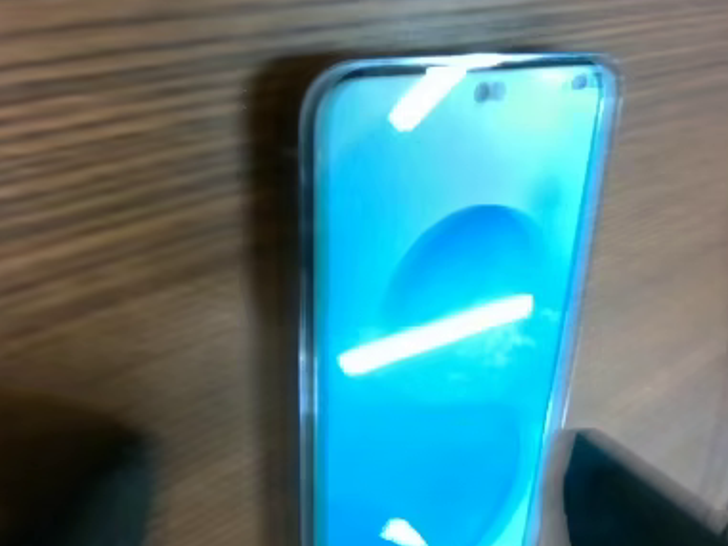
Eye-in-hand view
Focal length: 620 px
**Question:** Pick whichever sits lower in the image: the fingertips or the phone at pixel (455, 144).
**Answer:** In the image, the fingertips appear lower than the phone at pixel (455, 144).

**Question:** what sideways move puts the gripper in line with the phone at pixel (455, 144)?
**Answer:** The side-to-side move that centers the gripper on the phone at pixel (455, 144) is 0.7 in to the right.

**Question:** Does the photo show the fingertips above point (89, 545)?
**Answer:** Yes.

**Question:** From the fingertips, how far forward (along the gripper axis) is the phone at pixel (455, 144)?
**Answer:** The along-axis distance from the fingertips to the phone at pixel (455, 144) works out to 1.1 in.

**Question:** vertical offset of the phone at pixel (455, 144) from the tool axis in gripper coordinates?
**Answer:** In the end effector's frame, the vertical correction needed to align with the phone at pixel (455, 144) is 1.7 in up.

